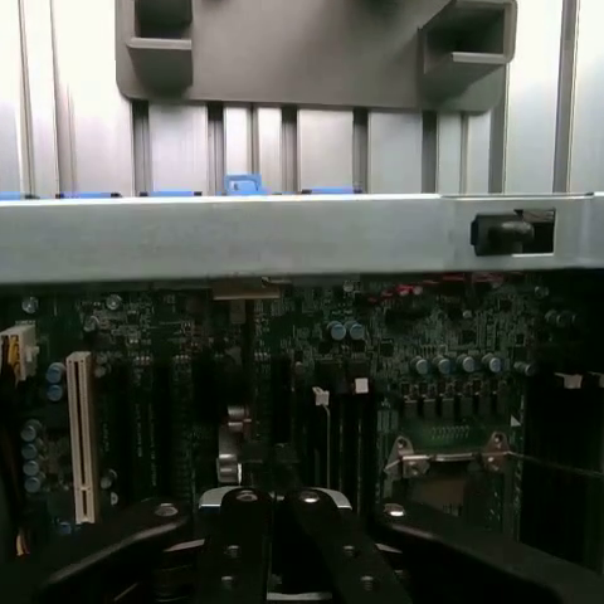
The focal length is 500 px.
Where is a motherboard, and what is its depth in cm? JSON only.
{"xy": [369, 389], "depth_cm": 24.9}
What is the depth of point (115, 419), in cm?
25.6
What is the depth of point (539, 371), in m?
0.271
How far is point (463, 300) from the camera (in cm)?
26.5
